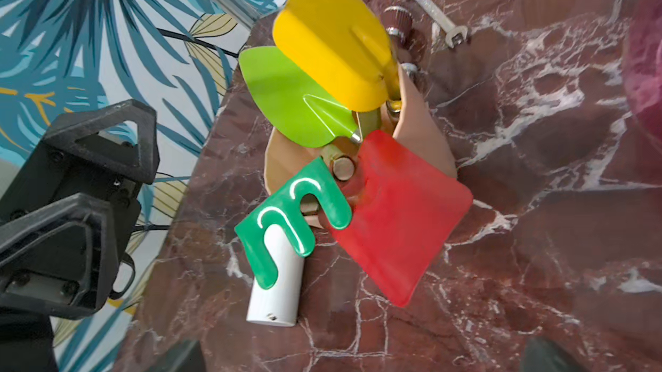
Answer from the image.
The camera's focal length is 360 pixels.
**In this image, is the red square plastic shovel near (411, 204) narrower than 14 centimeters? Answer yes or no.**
Yes.

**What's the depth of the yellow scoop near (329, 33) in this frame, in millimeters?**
201

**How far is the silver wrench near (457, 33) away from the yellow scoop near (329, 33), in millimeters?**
234

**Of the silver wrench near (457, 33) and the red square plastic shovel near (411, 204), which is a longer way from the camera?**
silver wrench

